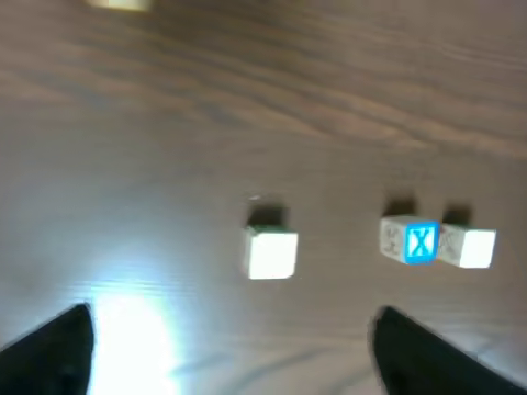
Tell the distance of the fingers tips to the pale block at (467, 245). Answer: 269 mm
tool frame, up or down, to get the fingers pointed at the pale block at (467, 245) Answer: Down
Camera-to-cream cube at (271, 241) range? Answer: 246 mm
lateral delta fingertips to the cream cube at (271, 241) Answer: Right: 26 mm
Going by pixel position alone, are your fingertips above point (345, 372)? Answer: Yes
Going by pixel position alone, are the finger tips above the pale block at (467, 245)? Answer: No
